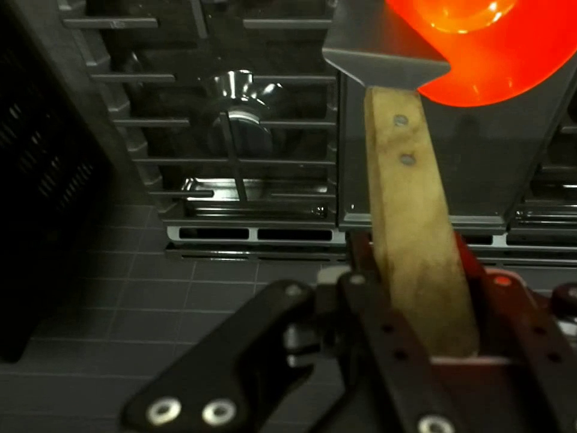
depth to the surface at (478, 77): 34.5 centimetres.
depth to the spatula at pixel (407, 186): 16.6 centimetres.
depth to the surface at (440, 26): 36.3 centimetres.
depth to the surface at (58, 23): 41.6 centimetres.
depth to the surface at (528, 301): 11.1 centimetres.
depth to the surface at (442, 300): 13.3 centimetres.
